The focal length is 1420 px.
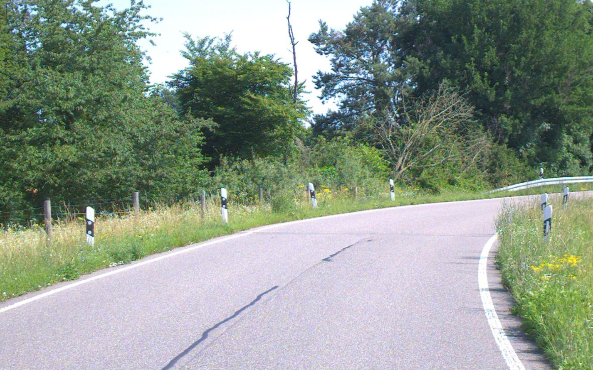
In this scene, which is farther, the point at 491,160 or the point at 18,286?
the point at 491,160

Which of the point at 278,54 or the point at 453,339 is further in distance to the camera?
the point at 278,54

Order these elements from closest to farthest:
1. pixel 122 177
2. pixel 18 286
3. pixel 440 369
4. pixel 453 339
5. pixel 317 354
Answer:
pixel 440 369 → pixel 317 354 → pixel 453 339 → pixel 18 286 → pixel 122 177

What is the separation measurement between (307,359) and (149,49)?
144ft

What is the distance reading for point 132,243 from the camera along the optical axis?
2362 centimetres

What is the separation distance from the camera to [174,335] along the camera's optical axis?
43.8 ft

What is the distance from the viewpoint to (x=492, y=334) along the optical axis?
44.7 feet

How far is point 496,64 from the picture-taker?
7607cm

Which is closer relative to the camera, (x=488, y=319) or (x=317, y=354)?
(x=317, y=354)

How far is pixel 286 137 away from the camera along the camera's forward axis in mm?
61070

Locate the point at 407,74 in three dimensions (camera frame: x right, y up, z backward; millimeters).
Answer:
(5968, 5909, -76693)

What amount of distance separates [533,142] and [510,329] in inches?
2518

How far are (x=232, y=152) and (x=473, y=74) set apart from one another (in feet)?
65.9

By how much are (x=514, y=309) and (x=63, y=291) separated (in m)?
5.93

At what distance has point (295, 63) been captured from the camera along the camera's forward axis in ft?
198

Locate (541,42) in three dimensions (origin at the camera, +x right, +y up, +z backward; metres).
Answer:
(13.10, 7.57, -76.02)

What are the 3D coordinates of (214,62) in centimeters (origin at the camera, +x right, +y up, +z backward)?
(-354, 528, -6184)

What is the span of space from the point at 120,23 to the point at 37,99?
4.17 metres

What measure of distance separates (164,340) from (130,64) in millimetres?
40811

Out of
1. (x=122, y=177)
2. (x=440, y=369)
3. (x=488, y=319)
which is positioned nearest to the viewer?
(x=440, y=369)

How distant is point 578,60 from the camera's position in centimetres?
7628

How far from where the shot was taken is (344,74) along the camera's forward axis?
79.9m

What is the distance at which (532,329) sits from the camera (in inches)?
550
